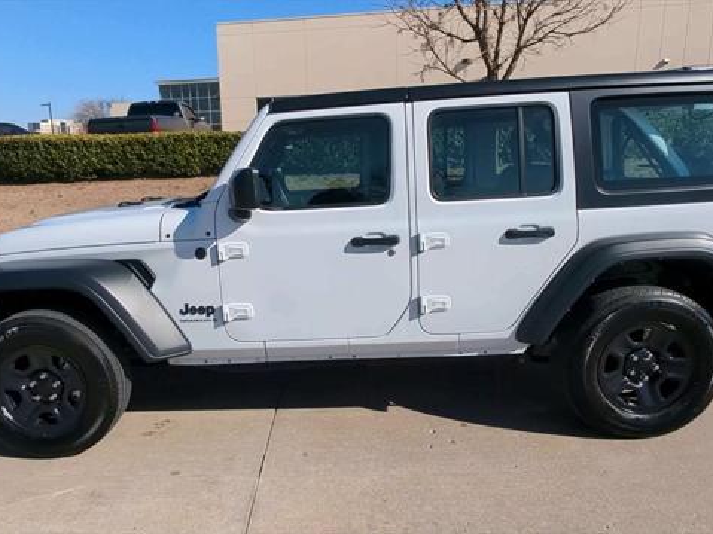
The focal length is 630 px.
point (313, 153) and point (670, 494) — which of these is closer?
point (670, 494)

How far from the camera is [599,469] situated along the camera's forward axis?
3.15 metres

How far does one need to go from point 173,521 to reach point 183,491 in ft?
0.81

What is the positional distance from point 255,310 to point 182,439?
91cm

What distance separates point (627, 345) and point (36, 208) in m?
12.0

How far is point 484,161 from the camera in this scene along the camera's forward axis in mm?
3441

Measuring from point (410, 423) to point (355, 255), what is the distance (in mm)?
1098

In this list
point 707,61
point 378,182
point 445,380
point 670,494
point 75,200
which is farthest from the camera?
point 707,61

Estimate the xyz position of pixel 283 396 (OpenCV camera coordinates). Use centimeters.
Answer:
(-49, 87, 421)

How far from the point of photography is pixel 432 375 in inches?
177

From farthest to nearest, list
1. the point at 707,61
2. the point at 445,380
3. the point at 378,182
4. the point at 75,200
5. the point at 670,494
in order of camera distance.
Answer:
the point at 707,61 > the point at 75,200 > the point at 445,380 > the point at 378,182 > the point at 670,494

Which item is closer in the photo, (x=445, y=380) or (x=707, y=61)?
(x=445, y=380)

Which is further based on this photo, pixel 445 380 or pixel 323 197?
pixel 445 380

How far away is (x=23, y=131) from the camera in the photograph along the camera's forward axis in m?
18.3

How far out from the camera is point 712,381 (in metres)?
3.39

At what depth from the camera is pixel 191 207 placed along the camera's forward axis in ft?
11.7

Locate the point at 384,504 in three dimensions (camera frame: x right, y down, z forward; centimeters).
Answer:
(13, 111, 291)

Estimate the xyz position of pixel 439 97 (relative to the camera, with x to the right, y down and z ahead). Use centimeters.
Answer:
(45, -92, 340)

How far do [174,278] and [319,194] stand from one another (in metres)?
0.93

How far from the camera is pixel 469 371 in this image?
15.0ft

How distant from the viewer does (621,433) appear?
343 centimetres

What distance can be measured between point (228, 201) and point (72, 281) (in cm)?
93

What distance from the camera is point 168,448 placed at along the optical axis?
11.7 feet
